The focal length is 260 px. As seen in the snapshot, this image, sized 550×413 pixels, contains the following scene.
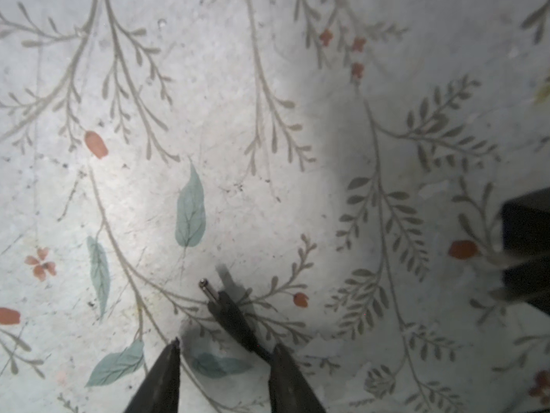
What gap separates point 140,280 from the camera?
86 millimetres

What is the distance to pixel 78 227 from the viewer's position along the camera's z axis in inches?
3.03

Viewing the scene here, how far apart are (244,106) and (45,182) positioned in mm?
67

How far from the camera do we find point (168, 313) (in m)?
0.091

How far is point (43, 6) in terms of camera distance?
0.061m

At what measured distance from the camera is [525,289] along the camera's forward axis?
0.369 feet

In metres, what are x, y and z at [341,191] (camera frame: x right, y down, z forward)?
(0.021, -0.005, 0.093)

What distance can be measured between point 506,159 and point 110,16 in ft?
0.427

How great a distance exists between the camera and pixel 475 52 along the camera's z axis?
91mm

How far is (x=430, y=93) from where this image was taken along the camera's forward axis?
0.299 feet

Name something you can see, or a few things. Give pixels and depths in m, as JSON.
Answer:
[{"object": "plug", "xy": [223, 307], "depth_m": 0.095}]

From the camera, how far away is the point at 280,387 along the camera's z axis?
0.279 feet

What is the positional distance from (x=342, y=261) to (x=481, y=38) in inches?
2.93

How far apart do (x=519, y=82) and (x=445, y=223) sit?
0.146 feet

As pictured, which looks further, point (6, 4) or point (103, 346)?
point (103, 346)

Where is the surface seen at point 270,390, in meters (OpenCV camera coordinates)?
(-0.002, 0.067, 0.102)

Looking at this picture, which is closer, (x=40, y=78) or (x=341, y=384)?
(x=40, y=78)

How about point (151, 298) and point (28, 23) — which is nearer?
point (28, 23)
